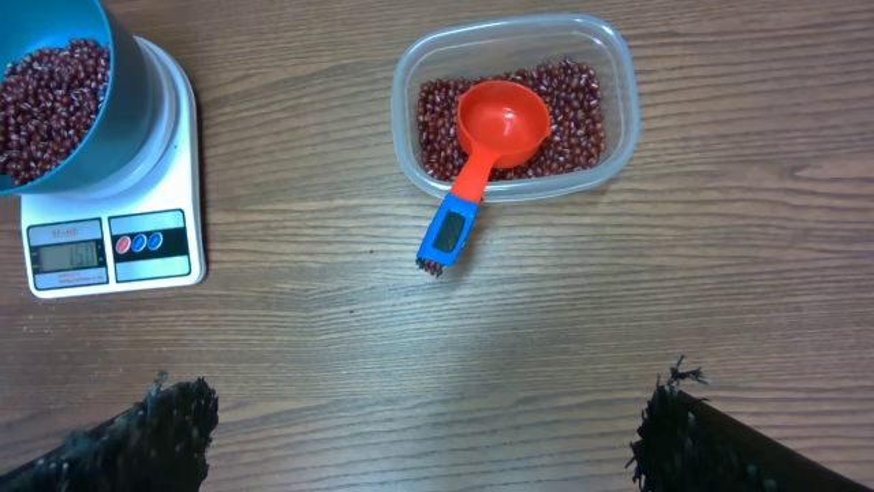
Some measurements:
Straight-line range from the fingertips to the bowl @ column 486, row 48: 27.8 centimeters.
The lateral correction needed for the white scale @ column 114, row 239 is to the left.
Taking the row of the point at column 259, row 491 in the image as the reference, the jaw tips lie above it.
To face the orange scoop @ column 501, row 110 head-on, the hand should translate 4.9 centimeters right and 2.5 centimeters up.
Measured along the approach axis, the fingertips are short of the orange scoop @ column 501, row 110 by 27.3 centimeters.
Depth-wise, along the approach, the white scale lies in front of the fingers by 26.1 centimeters.
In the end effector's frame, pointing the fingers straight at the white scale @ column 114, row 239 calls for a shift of 26.8 centimeters left and 7.8 centimeters down.
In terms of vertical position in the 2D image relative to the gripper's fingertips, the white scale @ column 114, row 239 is further up.
